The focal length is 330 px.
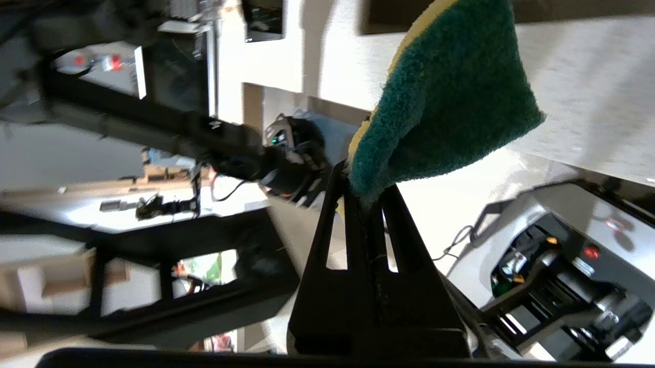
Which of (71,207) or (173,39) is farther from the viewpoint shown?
(71,207)

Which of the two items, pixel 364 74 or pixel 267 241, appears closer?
pixel 267 241

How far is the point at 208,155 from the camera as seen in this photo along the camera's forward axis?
540mm

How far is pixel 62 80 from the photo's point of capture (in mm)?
443

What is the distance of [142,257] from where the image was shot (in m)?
0.265

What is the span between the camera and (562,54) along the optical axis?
253mm

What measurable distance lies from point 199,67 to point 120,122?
0.924 meters

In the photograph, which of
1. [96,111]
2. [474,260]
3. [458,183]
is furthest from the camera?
[458,183]

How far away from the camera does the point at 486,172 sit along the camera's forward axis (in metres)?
1.269

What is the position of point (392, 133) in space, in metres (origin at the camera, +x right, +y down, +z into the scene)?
(0.021, -0.016, 0.107)

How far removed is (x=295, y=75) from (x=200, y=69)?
78.2 cm

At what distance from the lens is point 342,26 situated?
0.520 meters

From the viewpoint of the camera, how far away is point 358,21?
48.3 centimetres

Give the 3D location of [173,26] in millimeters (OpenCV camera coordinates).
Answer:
(-535, -544, 1137)

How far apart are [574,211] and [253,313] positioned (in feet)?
2.722

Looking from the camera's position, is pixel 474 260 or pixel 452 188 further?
pixel 452 188

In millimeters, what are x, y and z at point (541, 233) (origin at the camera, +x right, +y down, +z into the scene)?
(565, 132, 863)

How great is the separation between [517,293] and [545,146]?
0.740 meters

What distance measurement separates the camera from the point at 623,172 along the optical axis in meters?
0.231

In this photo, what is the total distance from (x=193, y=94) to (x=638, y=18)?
1391 mm

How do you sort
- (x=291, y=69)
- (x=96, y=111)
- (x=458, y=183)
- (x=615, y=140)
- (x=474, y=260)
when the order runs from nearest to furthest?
(x=615, y=140), (x=96, y=111), (x=291, y=69), (x=474, y=260), (x=458, y=183)

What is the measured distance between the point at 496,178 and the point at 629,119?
3.580ft

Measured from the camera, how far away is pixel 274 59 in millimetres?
795
